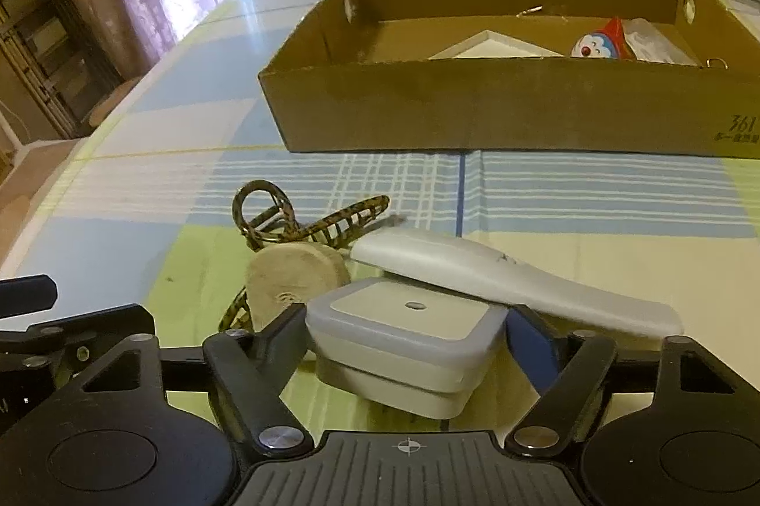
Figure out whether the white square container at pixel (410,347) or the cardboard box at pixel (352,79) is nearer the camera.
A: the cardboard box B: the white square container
B
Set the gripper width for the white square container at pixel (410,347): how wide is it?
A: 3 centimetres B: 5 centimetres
B
